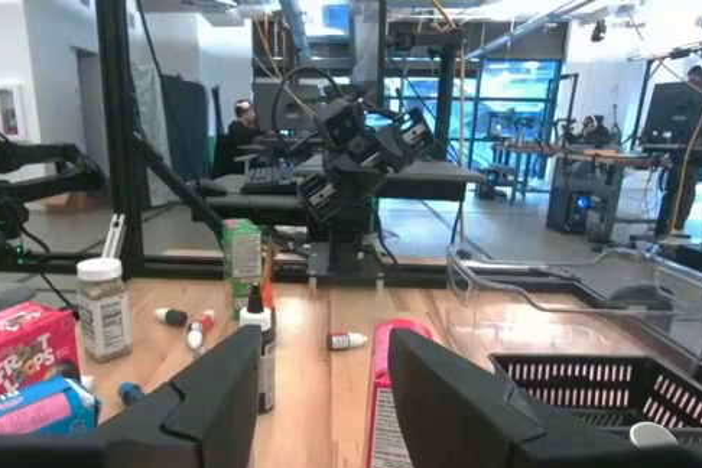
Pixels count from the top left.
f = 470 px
lateral gap from the fingertips to the black bin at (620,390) ... right: 29.3 centimeters
TCP approach offset of the black bin ... 26.5 centimeters
